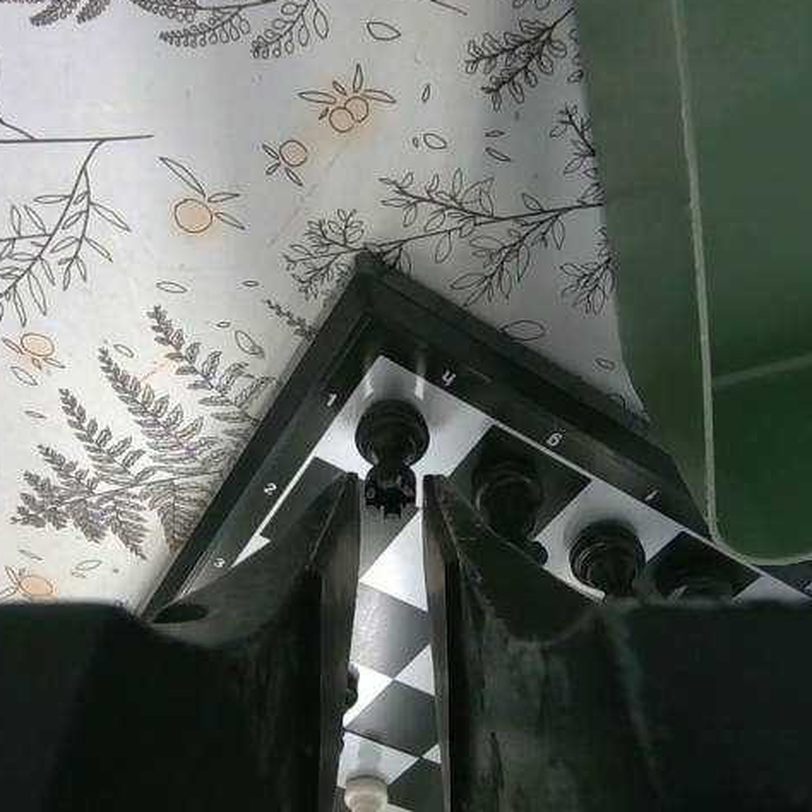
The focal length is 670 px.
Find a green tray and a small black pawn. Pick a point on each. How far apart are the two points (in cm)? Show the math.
Green tray: at (766, 119), depth ~ 14.0 cm
Small black pawn: at (393, 434), depth ~ 15.5 cm
Gap in the image plane ~ 10.4 cm
Depth gap = 15.5 - 14.0 = 1.5 cm
Straight-line distance = sqrt(gap in the image plane**2 + depth gap**2) = sqrt(10.4**2 + 1.5**2) = 10.5 cm
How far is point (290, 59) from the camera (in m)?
0.14
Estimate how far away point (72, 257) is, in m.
0.16
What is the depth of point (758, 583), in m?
0.19
